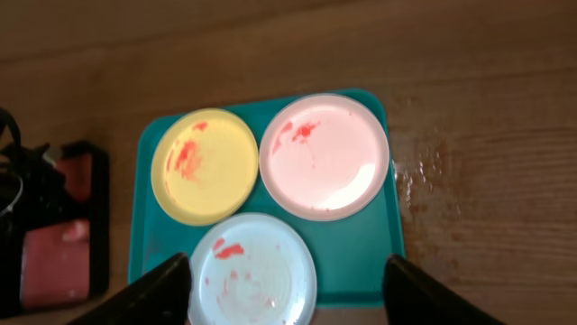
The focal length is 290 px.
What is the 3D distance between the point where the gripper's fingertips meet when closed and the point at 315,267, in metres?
0.33

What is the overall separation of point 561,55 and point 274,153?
418mm

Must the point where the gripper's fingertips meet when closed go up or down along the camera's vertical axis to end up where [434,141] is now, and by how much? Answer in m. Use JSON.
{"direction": "up", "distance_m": 0.063}

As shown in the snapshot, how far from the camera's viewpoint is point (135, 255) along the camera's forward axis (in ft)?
1.52

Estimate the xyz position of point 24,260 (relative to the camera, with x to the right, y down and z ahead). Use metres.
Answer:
(-0.469, 0.178, 0.520)

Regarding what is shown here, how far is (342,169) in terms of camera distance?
1.392ft

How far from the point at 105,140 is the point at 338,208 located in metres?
0.45

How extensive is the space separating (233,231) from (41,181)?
12.01 inches

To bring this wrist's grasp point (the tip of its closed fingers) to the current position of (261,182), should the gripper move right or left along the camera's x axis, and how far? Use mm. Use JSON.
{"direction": "left", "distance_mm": 38}

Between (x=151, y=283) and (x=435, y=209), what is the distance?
0.39 m

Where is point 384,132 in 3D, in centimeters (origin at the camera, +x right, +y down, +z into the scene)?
(13.8, -4.1, 41.0)

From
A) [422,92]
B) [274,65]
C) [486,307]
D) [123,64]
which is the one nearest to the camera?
[486,307]

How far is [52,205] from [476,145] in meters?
0.63

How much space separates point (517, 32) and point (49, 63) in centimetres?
88.5

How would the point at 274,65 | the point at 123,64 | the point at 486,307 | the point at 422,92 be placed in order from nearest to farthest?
1. the point at 486,307
2. the point at 422,92
3. the point at 274,65
4. the point at 123,64

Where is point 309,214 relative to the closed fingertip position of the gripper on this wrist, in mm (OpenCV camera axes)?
(34, 40, 318)

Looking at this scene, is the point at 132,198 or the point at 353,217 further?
the point at 132,198

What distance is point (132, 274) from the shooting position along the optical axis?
0.46 meters

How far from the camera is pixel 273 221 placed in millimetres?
419

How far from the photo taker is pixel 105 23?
628mm

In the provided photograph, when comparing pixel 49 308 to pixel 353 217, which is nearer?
pixel 353 217

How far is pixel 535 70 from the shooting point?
399 mm

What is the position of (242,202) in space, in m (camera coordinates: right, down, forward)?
(-0.066, 0.062, 0.440)

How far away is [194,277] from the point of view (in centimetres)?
42.1

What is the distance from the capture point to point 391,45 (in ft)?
1.50

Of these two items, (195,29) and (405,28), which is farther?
(195,29)

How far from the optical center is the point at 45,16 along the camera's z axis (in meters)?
0.68
